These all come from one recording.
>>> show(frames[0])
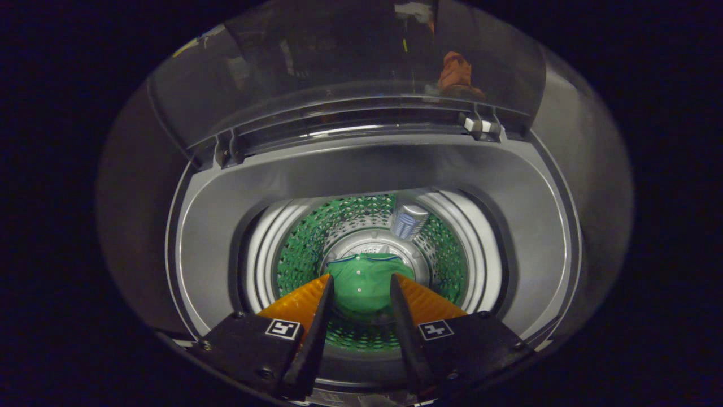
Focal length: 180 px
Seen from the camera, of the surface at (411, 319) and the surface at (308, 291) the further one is the surface at (308, 291).
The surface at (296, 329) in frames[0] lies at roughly 60 mm from the camera.
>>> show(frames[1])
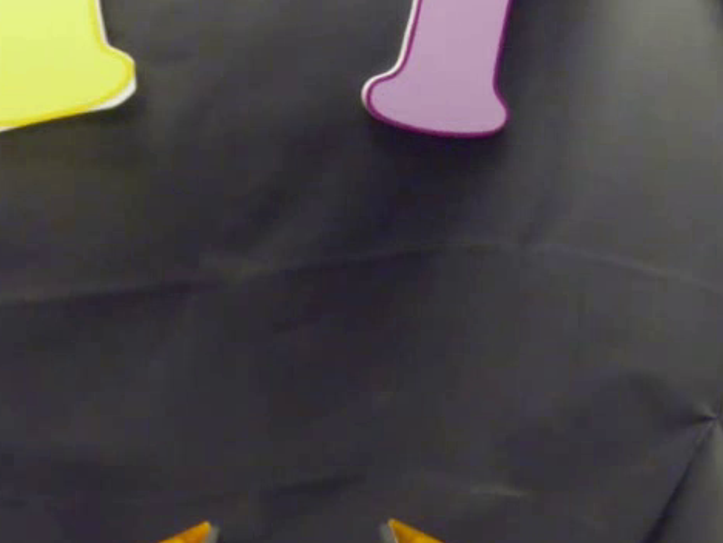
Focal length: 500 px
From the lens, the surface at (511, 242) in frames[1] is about 443 mm away.
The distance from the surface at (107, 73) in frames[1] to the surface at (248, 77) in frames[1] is 116 mm.
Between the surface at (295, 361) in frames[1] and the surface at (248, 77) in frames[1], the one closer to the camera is the surface at (248, 77) in frames[1].
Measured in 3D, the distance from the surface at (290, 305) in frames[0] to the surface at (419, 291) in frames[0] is 88 mm.
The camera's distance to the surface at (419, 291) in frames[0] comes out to 112 mm.
